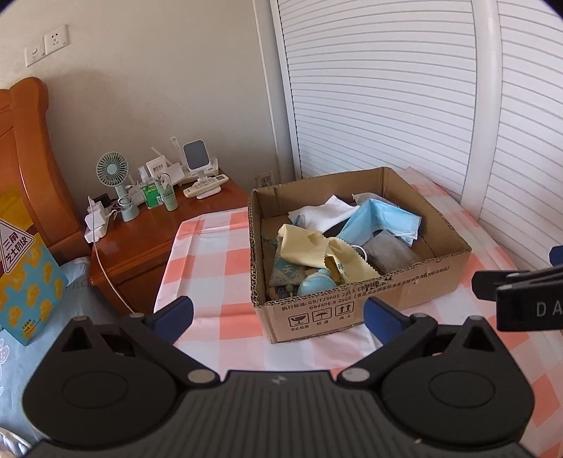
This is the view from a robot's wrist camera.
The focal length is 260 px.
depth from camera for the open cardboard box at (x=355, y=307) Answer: 26.0 cm.
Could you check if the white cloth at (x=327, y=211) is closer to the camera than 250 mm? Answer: no
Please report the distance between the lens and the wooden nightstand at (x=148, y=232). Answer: Approximately 62.8 cm.
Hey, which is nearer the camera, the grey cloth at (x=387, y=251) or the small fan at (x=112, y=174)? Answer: That would be the grey cloth.
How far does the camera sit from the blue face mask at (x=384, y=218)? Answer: It's roughly 36.6 cm from the lens.
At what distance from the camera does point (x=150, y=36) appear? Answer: Its depth is about 60.8 cm.
